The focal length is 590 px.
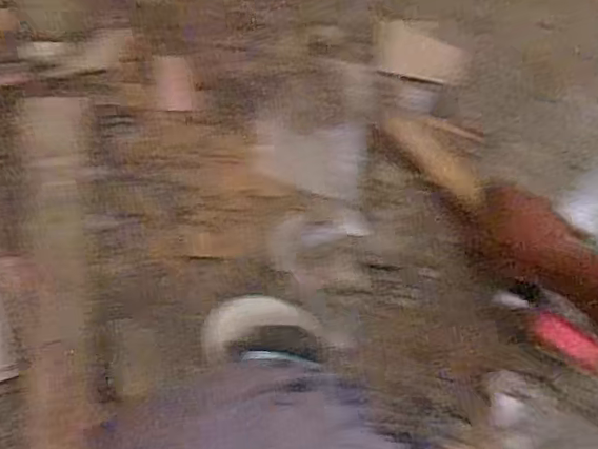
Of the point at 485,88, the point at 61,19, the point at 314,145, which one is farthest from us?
the point at 485,88

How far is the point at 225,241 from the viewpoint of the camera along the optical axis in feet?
2.030

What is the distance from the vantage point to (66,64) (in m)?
0.573

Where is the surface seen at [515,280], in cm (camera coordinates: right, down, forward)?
(23.5, 6.3, 66.3)

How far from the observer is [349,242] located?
25.56 inches

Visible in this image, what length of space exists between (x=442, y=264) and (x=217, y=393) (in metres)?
0.285

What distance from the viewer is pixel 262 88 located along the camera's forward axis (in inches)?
25.39

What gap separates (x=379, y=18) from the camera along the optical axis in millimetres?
708

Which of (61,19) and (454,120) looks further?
(454,120)

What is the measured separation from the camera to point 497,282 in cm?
66.6

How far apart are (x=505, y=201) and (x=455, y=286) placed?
0.110 metres

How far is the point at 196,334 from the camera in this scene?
0.594 metres

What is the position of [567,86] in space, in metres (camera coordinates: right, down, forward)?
(0.310, -0.158, 0.721)

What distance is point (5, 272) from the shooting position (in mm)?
533

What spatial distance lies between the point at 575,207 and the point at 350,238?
0.267m

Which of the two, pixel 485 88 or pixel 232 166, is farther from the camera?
pixel 485 88

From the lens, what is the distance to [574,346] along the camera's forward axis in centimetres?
64.0

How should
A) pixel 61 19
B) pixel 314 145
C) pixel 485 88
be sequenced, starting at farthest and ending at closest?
pixel 485 88, pixel 314 145, pixel 61 19

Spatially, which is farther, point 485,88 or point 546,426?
point 485,88

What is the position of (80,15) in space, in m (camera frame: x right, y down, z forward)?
(-0.221, -0.210, 0.589)

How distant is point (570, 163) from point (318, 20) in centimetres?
32.9

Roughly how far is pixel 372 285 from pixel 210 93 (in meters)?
0.271

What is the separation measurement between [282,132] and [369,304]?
20.9 cm
